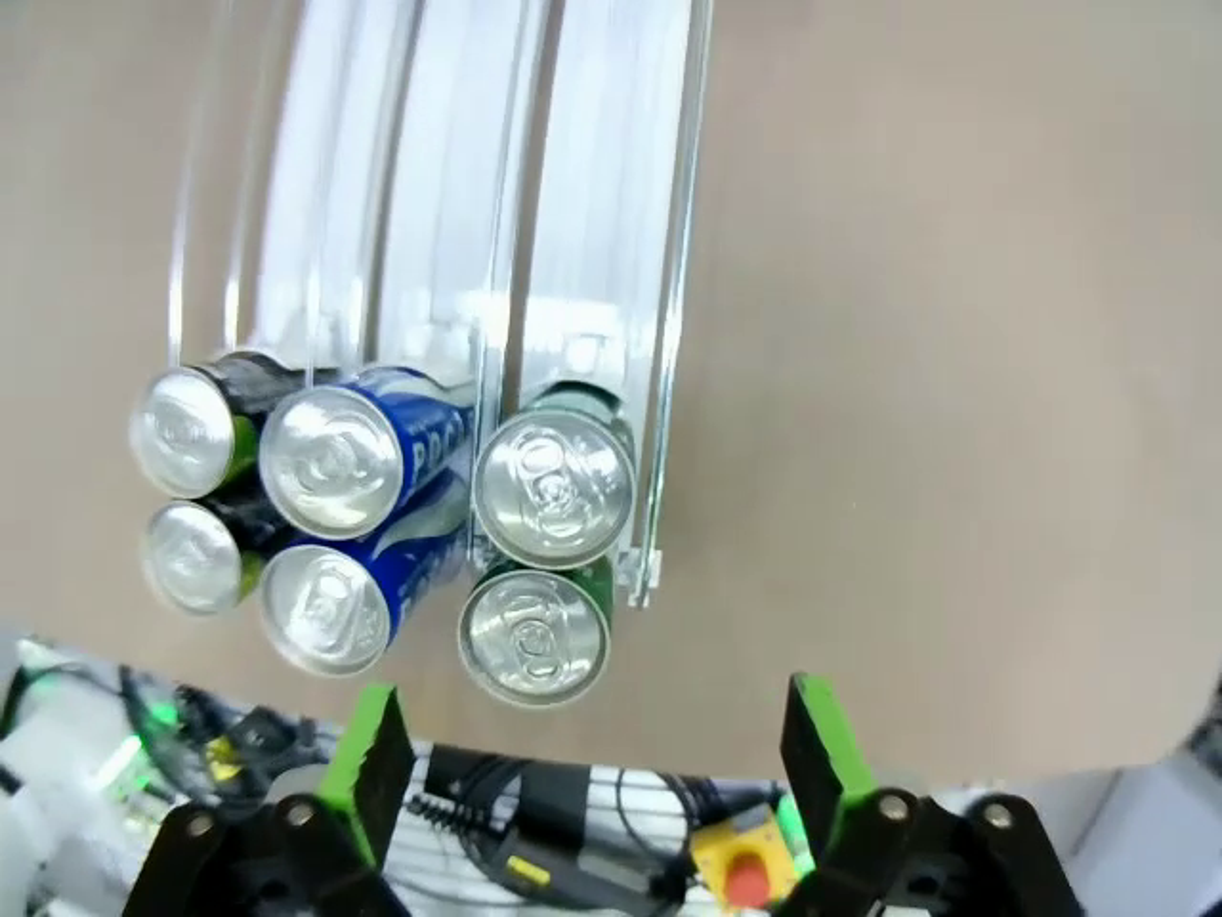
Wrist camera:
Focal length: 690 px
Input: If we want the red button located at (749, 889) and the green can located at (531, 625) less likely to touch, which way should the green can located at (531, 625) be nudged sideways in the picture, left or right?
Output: Left.
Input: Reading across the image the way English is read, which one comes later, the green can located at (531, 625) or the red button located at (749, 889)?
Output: The red button.
